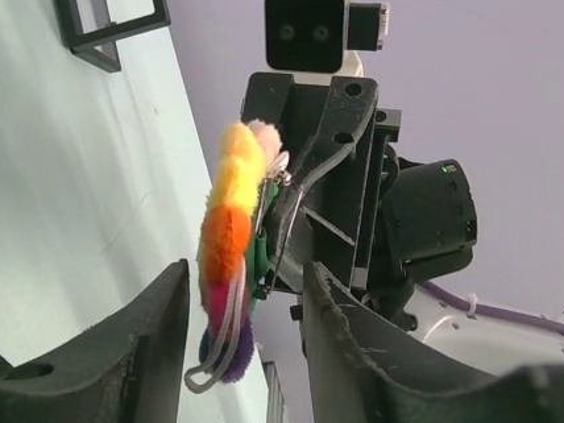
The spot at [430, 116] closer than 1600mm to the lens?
Yes.
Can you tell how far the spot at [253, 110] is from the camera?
Approximately 235mm.
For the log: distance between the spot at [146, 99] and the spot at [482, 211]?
Approximately 516mm.
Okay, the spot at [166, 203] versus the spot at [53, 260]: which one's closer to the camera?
The spot at [53, 260].
